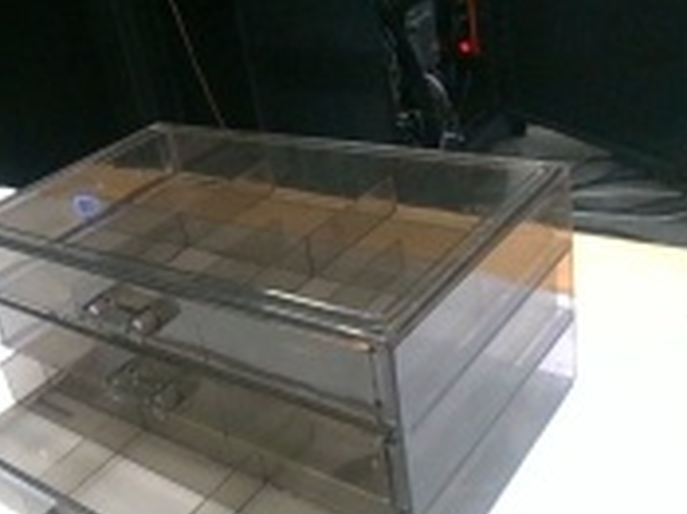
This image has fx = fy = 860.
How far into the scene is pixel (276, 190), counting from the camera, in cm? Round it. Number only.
40
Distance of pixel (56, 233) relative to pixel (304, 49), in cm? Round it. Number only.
126
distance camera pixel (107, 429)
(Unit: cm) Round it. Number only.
38
